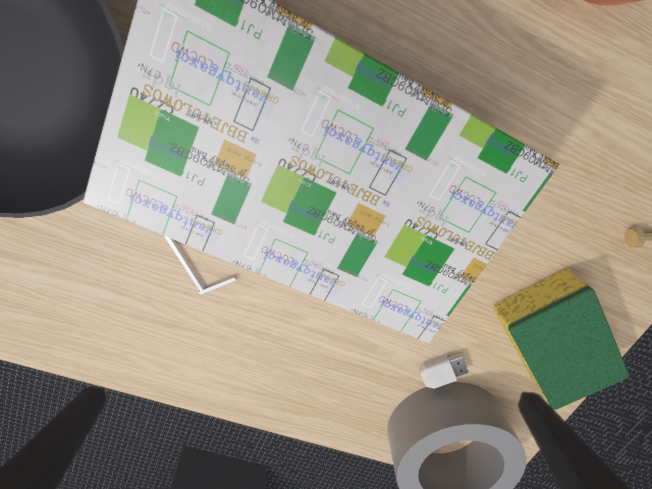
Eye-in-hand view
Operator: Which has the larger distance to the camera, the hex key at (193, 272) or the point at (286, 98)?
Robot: the hex key at (193, 272)
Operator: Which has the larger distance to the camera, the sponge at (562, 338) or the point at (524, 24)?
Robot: the sponge at (562, 338)
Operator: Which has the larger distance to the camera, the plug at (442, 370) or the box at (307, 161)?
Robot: the plug
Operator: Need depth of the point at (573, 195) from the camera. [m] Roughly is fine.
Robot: roughly 0.30 metres
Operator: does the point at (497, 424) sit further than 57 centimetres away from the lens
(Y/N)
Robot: N
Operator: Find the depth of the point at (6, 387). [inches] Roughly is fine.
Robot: roughly 61 inches
